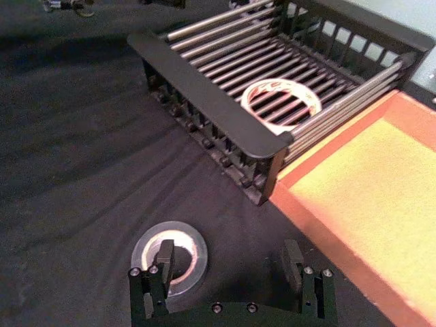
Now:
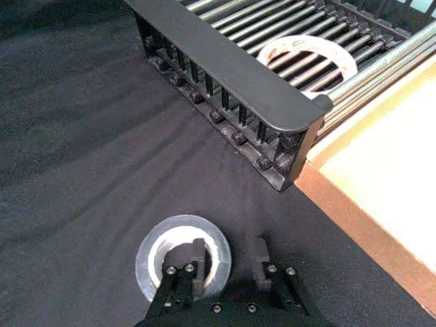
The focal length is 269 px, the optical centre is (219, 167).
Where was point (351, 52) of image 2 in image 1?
[318, 93]
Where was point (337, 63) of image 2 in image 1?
[306, 102]
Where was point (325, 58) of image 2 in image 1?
[297, 98]
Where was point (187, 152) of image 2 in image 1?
[183, 172]
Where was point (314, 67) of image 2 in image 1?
[288, 104]
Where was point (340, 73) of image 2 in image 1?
[308, 110]
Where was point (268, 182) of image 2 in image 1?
[248, 198]
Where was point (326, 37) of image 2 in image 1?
[298, 81]
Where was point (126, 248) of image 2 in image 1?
[131, 249]
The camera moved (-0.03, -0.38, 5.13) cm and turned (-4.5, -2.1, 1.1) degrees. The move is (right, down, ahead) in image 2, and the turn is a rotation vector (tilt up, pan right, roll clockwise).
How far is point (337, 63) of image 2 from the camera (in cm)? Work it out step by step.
Same point in image 1: (306, 102)
Lens distortion: small
Without the rotation = (306, 102) rotated by (4.5, 2.1, -1.1) degrees = (318, 76)
Shift in x = 318 - 337 = -19 px
Pixels from centre = 318 - 219 = 99 px
Depth = (focal length * move right - pixels from centre * move ahead) / shift = (269 * (-0.03) - 99 * 5.13) / (-19) = (-8.07 - 507.87) / (-19) = -515.94 / (-19) = 27.2 cm
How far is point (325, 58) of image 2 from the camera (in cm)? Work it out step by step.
Same point in image 1: (297, 98)
Lens distortion: small
Without the rotation = (297, 98) rotated by (4.5, 2.1, -1.1) degrees = (308, 72)
Shift in x = 308 - 325 = -17 px
Pixels from centre = 308 - 219 = 89 px
Depth = (focal length * move right - pixels from centre * move ahead) / shift = (269 * (-0.03) - 89 * 5.13) / (-17) = (-8.07 - 456.57) / (-17) = -464.64 / (-17) = 27.3 cm
